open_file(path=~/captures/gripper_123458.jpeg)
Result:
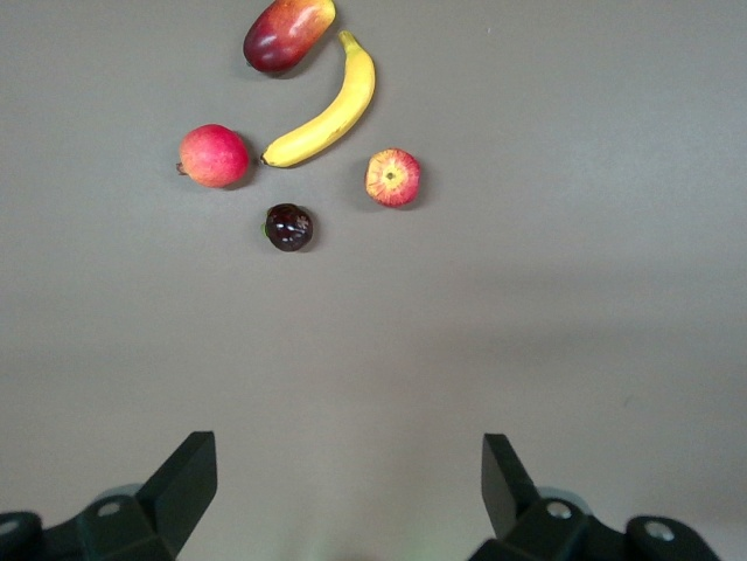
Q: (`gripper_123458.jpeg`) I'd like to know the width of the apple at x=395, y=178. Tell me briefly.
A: I'd estimate 6.5 centimeters.
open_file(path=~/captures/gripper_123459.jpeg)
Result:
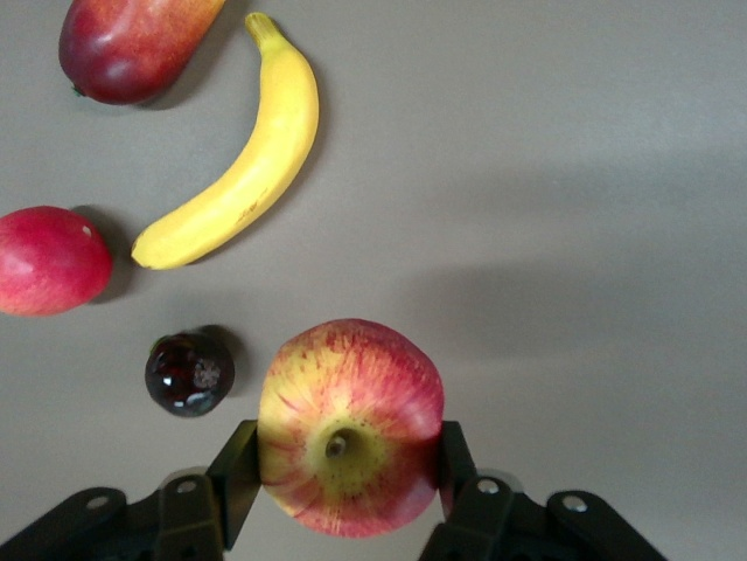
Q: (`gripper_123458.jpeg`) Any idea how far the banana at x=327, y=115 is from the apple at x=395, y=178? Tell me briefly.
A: I get 11.6 centimeters.
